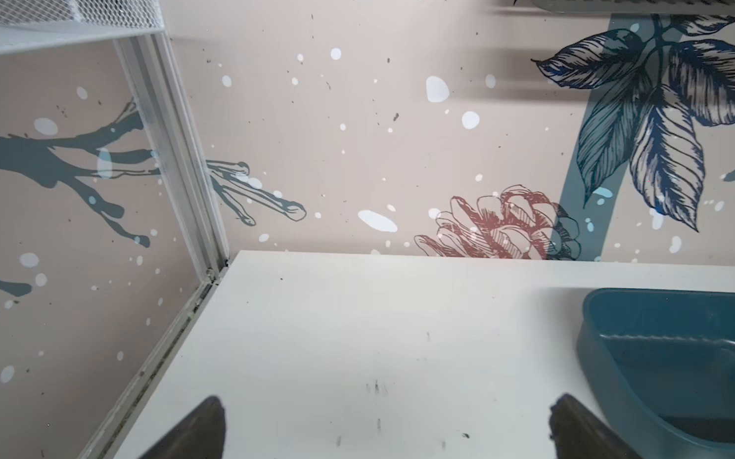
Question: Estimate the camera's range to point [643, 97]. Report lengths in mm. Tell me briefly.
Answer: Seen from the camera, point [643, 97] lies at a depth of 409 millimetres.

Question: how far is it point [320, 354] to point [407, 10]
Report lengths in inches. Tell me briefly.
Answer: The distance of point [320, 354] from point [407, 10] is about 15.4 inches.

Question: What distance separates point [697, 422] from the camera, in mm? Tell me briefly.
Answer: The depth of point [697, 422] is 313 millimetres.

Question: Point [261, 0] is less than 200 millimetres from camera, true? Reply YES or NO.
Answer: NO.

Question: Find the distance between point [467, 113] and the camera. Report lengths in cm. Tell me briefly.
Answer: From the lens, point [467, 113] is about 43.9 centimetres away.

